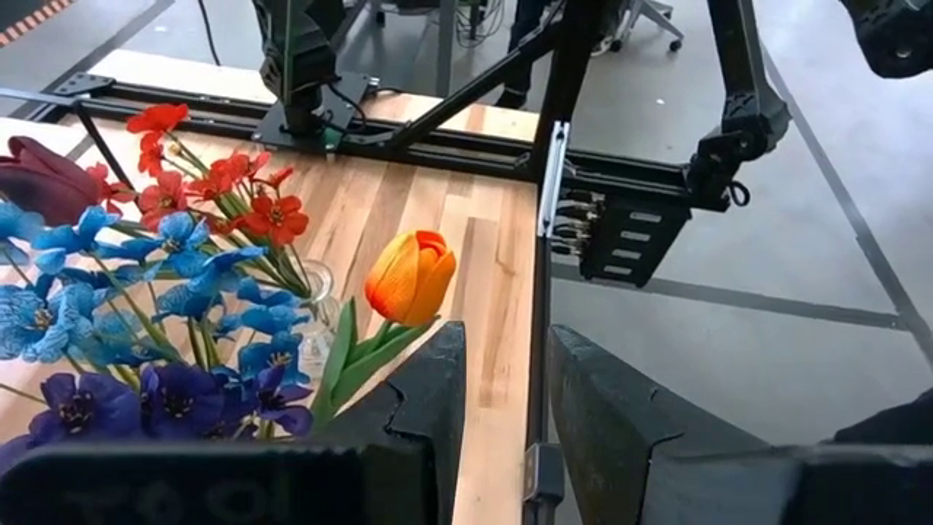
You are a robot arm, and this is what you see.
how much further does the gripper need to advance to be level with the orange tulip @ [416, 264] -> around 8.5 cm
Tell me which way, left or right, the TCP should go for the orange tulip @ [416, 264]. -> left
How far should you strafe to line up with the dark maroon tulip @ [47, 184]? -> 22.8 cm to the left
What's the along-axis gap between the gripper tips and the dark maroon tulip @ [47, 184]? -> around 14.3 cm
